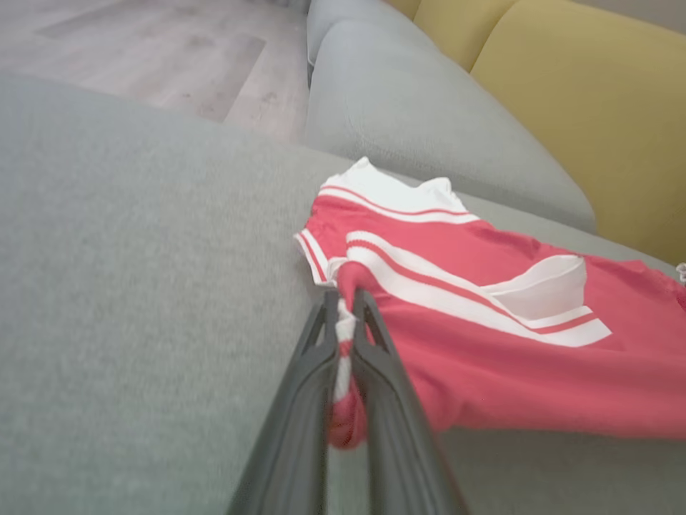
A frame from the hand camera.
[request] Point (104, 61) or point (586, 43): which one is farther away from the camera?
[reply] point (104, 61)
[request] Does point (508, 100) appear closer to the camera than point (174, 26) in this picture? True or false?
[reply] True.
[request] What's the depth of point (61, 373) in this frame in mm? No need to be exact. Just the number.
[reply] 139
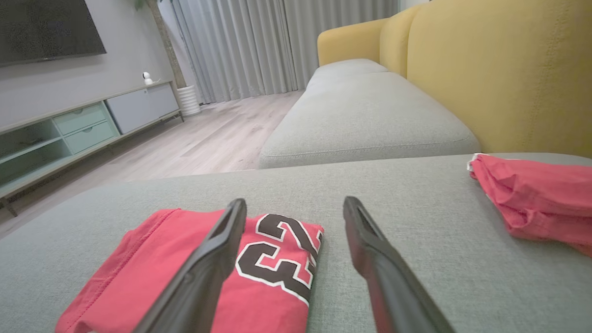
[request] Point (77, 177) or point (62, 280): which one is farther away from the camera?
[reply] point (77, 177)
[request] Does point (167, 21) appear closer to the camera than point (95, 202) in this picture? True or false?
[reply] False.
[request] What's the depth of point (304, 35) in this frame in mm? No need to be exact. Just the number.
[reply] 3359
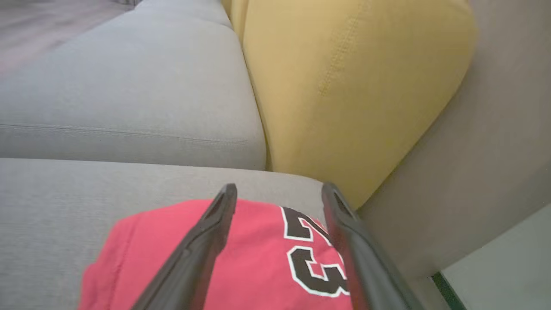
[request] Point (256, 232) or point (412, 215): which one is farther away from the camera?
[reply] point (412, 215)
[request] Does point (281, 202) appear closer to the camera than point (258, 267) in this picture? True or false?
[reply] False.
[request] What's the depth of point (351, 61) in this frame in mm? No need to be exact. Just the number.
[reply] 329
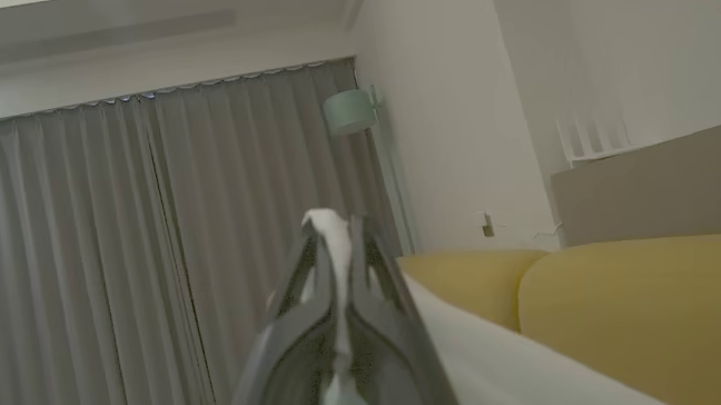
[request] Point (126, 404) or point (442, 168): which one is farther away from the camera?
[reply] point (126, 404)
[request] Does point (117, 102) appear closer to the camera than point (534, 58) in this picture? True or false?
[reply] False.
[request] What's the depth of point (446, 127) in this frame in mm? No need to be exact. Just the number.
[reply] 2466
